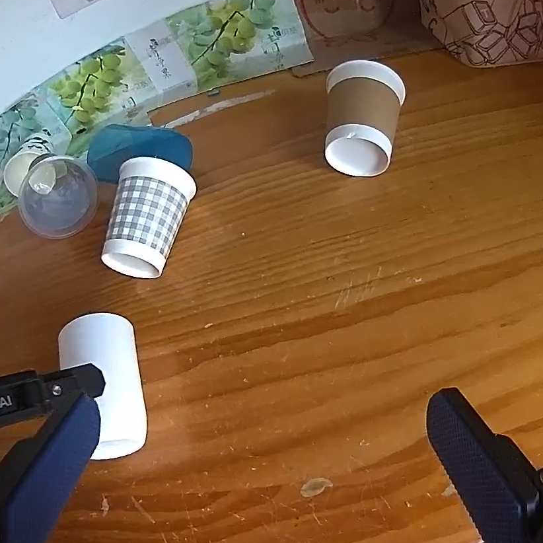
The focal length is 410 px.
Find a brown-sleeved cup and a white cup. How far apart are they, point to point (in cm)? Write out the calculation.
Brown-sleeved cup: pixel (366, 92), depth ≈ 29.5 cm
White cup: pixel (154, 193), depth ≈ 31.3 cm
Difference in the image plane ≈ 18.8 cm
Depth difference = 31.3 - 29.5 = 1.8 cm
Distance = √(difference in the image plane² + depth difference²) = √(18.8² + 1.8²) = 18.9 cm
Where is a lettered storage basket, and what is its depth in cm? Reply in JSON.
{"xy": [514, 2], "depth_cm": 28.7}
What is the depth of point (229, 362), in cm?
28.0
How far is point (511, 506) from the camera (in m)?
0.062
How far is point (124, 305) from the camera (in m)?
0.336
